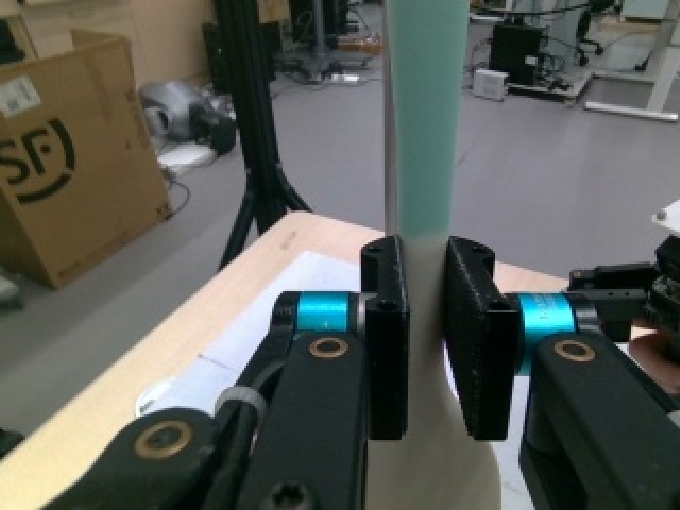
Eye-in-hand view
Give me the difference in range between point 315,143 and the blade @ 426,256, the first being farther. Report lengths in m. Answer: Roughly 2.38 metres.
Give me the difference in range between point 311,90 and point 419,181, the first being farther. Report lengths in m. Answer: Roughly 3.10 metres.
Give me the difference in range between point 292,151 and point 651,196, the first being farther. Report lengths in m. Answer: Roughly 0.52 metres.
